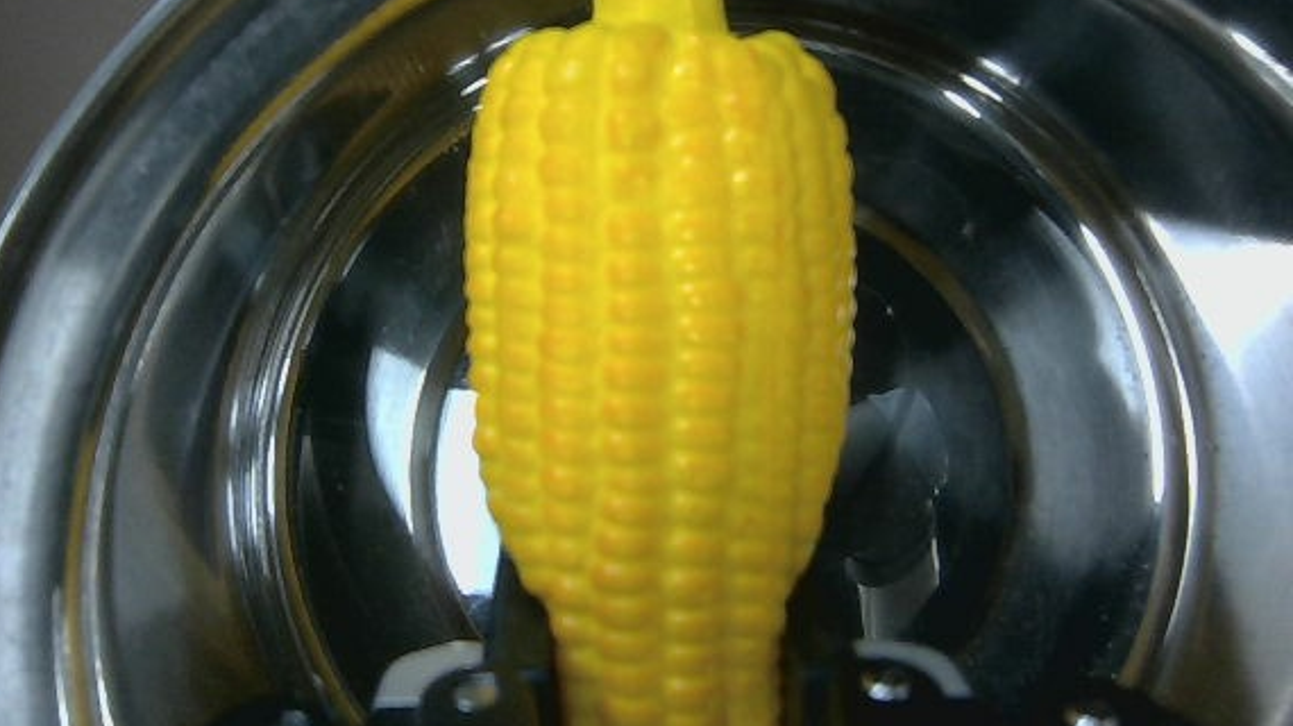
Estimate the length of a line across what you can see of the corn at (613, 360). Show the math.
Actual size ≈ 4.8 cm
Edge pixels: (472, 360), (849, 360)
Apparent size = 849 − 472 = 377 px
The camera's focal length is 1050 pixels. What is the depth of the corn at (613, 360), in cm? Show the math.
Depth = focal length × actual size ÷ apparent size = 1050 × 4.8 ÷ 377 = 13.4 cm
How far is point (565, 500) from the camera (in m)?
0.127
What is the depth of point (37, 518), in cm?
14.6
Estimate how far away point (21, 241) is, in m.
0.139
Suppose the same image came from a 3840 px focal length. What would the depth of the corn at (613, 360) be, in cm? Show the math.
Depth = focal length × actual size ÷ apparent size = 3840 × 4.8 ÷ 377 = 48.9 cm
